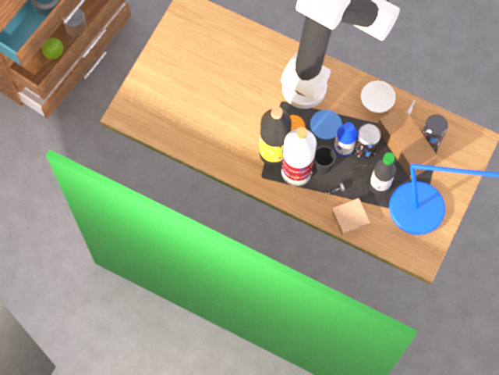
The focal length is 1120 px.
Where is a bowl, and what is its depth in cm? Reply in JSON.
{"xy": [378, 96], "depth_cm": 343.2}
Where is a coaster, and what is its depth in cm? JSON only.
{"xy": [325, 124], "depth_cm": 339.8}
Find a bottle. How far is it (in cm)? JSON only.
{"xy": [345, 139], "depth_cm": 325.7}
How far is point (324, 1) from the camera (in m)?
2.980
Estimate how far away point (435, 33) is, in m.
4.493
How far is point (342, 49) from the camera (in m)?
4.466
